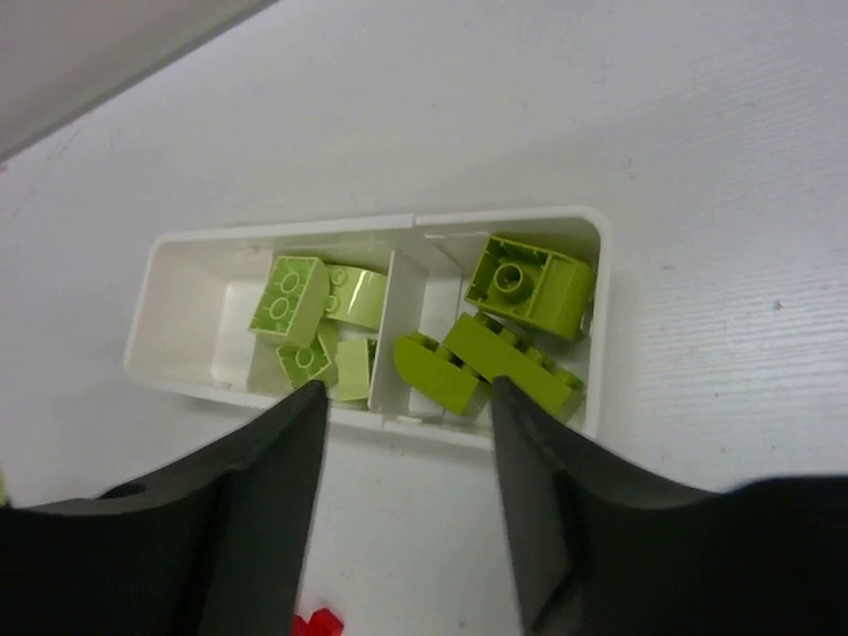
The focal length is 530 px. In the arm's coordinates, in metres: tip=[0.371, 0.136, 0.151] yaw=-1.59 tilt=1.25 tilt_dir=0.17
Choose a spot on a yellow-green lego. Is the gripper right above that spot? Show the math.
Yellow-green lego: pixel (539, 288)
Going straight down, the gripper lands at: (546, 434)
Gap right in the picture ≈ 0.019 m
Gap up in the picture ≈ 0.053 m
Picture right, in the arm's axes = (cos(yaw), sin(yaw)) = (cos(-1.59), sin(-1.59)) = (-0.019, -1.000)
Picture up, in the arm's axes = (-sin(yaw), cos(yaw)) = (1.000, -0.019)
Move = gap right × picture right + gap up × picture up = 0.019 × (-0.019, -1.000) + 0.053 × (1.000, -0.019) = (0.053, -0.020) m
Target = tip + move = (0.371, 0.136) + (0.053, -0.020) = (0.424, 0.116) m
Distance to move = √(0.053² + (-0.020)²) = 0.057 m
Lined up (within 0.02 m)? 0.057 ≥ 0.02, so no
